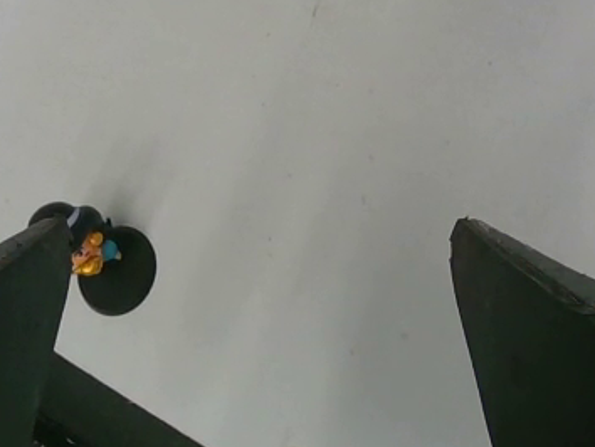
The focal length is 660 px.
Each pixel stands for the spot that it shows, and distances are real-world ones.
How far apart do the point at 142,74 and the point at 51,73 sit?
0.214 ft

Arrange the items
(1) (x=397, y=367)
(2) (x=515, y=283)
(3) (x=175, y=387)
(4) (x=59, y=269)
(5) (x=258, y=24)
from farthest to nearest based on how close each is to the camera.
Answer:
1. (5) (x=258, y=24)
2. (3) (x=175, y=387)
3. (1) (x=397, y=367)
4. (4) (x=59, y=269)
5. (2) (x=515, y=283)

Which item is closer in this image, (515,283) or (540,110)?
(515,283)

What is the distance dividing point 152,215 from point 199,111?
0.061 meters

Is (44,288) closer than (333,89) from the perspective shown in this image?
Yes

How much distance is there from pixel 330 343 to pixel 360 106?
0.374 ft

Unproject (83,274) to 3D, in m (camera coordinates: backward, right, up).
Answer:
(-0.344, -0.113, -0.027)

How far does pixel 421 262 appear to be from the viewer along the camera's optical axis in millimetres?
299

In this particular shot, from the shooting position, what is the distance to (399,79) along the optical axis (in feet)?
1.049

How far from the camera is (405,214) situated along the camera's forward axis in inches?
12.02

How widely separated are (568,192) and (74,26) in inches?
11.61

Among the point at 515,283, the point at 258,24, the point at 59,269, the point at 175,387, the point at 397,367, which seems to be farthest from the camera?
the point at 258,24

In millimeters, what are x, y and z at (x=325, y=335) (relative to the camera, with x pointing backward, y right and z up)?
(-305, 12, -50)

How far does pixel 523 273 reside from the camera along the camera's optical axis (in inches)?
4.37

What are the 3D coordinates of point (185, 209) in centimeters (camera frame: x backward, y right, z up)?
(-34.0, -5.8, 0.8)

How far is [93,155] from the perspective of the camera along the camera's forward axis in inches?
14.40

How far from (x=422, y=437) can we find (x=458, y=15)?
195mm

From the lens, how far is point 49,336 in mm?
136

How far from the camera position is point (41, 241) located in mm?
129

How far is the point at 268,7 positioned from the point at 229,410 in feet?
0.685

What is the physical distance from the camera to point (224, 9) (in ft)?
1.179

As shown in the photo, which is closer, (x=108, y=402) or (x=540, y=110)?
(x=540, y=110)

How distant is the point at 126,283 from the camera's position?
0.339 m
